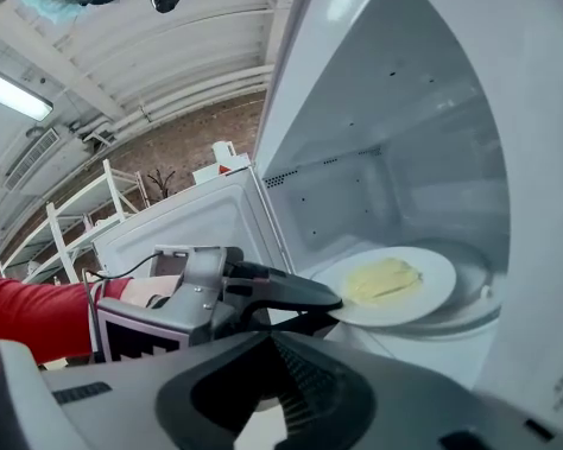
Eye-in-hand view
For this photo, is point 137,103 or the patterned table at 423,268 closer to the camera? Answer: I can't tell, because I don't see any patterned table.
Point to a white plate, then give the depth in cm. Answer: 429,270, 14.9 cm
